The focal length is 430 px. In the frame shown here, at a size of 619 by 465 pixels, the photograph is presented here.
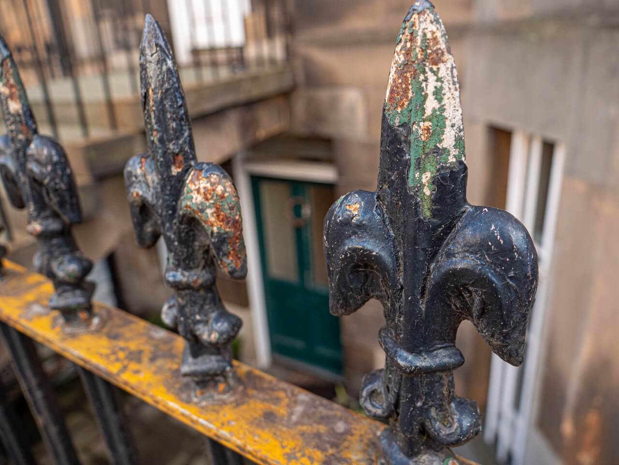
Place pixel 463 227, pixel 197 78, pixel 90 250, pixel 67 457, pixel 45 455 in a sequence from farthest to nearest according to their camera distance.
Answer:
pixel 45 455 → pixel 197 78 → pixel 90 250 → pixel 67 457 → pixel 463 227

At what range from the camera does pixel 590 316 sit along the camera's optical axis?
2137 millimetres

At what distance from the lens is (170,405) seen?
104 cm

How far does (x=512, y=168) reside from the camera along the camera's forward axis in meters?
2.92

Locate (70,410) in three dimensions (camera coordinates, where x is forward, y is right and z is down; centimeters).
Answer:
(469, -261, 194)

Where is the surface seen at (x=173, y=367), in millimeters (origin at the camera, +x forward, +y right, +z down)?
(1146, -362, 359)

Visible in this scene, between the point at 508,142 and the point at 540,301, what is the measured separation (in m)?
1.10

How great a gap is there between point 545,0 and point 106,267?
5.87m

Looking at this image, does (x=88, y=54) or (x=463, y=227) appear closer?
(x=463, y=227)

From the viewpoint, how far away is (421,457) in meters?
0.80

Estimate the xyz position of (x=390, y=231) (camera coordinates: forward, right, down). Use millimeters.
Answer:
(691, 129, -1)

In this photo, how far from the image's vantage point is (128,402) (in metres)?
4.90

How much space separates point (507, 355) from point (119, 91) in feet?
11.3

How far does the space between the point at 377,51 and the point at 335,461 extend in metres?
3.18

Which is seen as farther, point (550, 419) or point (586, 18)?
point (550, 419)

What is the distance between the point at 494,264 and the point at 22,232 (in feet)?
8.98

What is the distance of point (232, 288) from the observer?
5723 millimetres

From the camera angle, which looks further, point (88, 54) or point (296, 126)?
point (88, 54)

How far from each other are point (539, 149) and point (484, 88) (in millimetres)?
535

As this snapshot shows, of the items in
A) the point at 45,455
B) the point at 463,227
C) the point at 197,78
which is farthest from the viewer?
the point at 45,455

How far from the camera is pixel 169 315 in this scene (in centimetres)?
106

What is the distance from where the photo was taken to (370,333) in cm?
452

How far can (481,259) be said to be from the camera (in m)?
0.61
